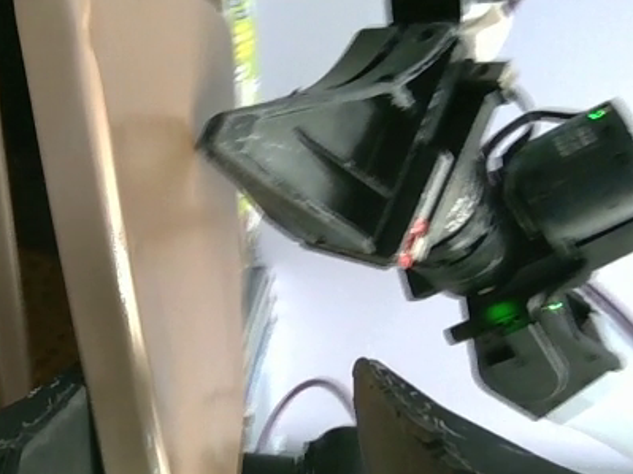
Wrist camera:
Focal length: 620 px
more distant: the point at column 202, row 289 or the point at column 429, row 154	point at column 429, row 154
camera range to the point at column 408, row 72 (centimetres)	25.0
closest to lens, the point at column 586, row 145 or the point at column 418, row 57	point at column 418, row 57
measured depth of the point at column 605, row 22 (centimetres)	61.6
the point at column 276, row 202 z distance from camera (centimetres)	23.1
